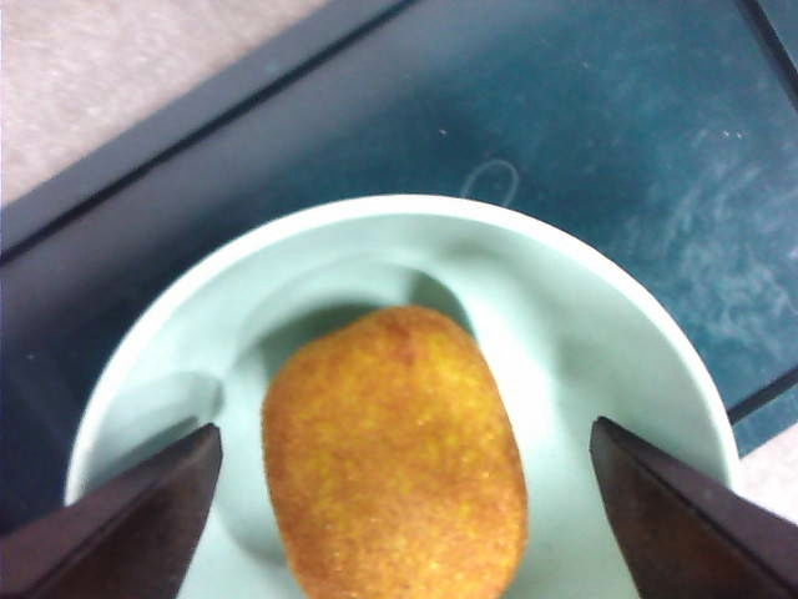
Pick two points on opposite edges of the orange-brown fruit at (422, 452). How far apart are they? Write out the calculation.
Real size ≈ 5.3 cm
Opposite edges: (264, 452), (518, 452)
Apparent size = 518 − 264 = 254 px
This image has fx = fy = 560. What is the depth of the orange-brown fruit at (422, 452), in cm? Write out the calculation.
Distance from the camera = focal length × real size / apparent size = 560 × 5.3 / 254 = 11.7 cm
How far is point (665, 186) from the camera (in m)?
0.16
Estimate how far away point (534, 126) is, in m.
0.16
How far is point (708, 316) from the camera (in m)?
0.17
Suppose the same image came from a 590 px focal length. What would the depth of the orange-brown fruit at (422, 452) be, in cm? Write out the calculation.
Distance from the camera = focal length × real size / apparent size = 590 × 5.3 / 254 = 12.3 cm
